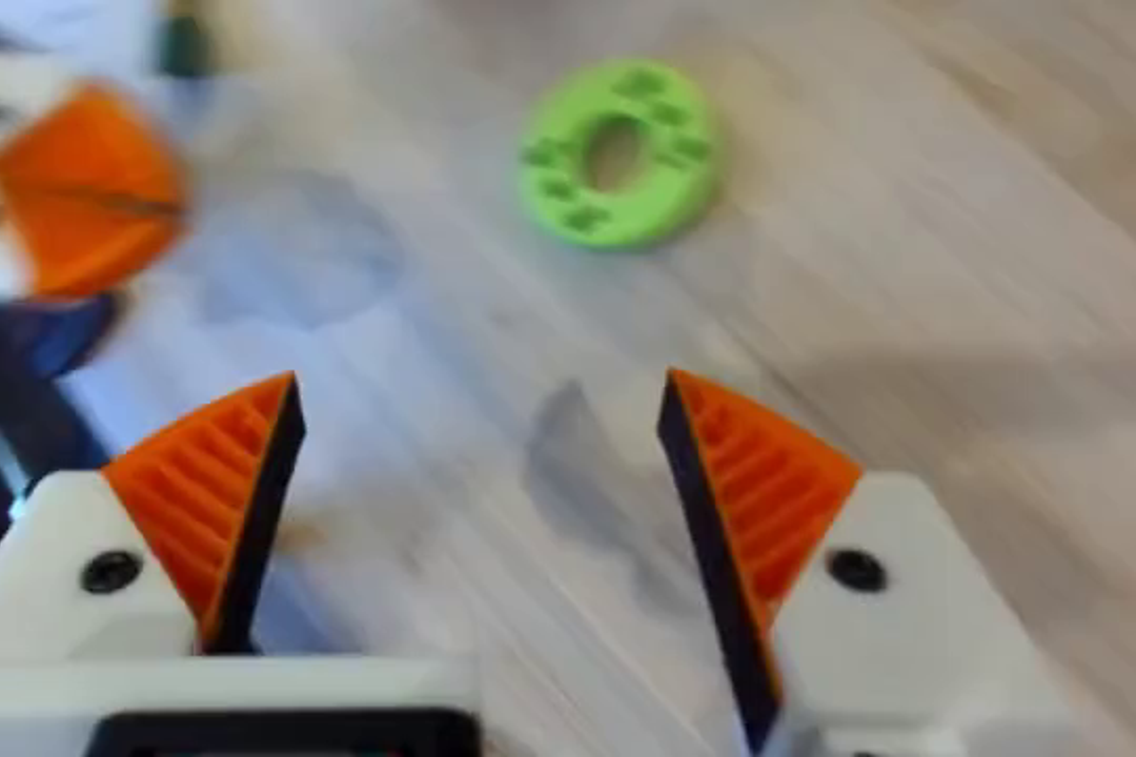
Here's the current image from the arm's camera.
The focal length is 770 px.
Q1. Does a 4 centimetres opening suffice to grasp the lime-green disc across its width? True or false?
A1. false

